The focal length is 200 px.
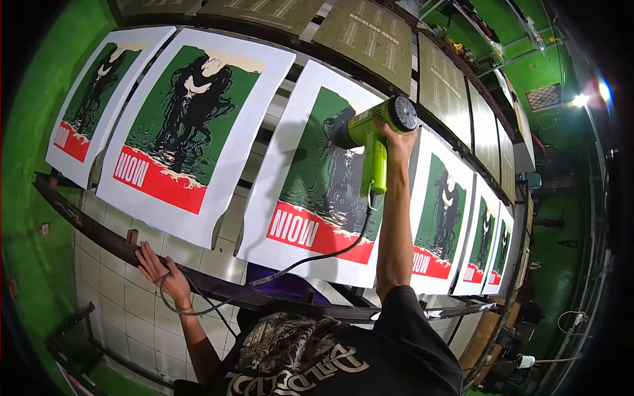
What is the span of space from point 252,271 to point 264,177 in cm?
32.4

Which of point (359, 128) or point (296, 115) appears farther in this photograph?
point (296, 115)

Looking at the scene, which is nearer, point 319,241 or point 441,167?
point 319,241

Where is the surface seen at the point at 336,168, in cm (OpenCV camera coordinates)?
(7.5, -9.8, 56.9)

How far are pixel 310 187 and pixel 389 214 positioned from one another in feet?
0.77

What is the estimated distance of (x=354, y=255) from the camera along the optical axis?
23.22 inches

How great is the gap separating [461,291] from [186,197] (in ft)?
4.21

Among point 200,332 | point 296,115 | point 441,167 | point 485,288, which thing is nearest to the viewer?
point 200,332

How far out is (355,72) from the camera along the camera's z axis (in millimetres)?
690

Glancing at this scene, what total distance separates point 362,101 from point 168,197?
0.65 metres

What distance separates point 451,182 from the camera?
72.8 centimetres

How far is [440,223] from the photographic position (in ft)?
2.32

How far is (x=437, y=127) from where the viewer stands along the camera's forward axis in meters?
0.80

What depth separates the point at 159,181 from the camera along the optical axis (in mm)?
421

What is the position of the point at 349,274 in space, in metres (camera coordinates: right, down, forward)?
(0.120, 0.216, 0.584)

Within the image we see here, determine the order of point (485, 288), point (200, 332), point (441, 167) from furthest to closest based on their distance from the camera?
point (485, 288)
point (441, 167)
point (200, 332)

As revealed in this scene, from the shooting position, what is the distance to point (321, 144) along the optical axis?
555mm

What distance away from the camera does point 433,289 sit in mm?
702

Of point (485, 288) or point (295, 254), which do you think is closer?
point (295, 254)

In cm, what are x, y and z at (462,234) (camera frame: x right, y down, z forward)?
(72.4, 14.8, 75.7)

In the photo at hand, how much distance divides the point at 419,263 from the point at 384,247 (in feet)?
1.34

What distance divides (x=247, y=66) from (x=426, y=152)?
2.286 feet

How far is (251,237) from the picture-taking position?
19.61 inches
